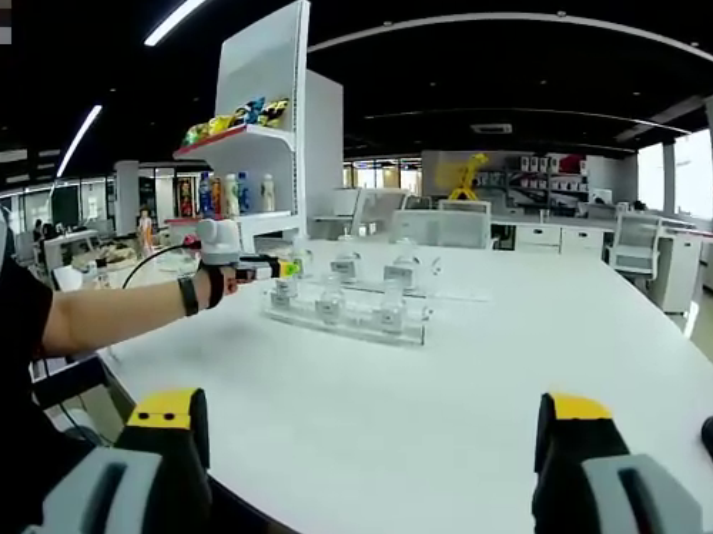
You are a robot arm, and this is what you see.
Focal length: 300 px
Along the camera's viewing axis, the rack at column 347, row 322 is 52 cm out.
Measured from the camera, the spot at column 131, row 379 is 34 cm away.
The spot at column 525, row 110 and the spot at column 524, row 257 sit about 458 cm from each other.
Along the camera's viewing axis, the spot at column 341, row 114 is 366 cm out.
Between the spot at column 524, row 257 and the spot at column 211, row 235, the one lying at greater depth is the spot at column 524, row 257.
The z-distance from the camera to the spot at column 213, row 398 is 33 cm.
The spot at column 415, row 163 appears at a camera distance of 544 cm.
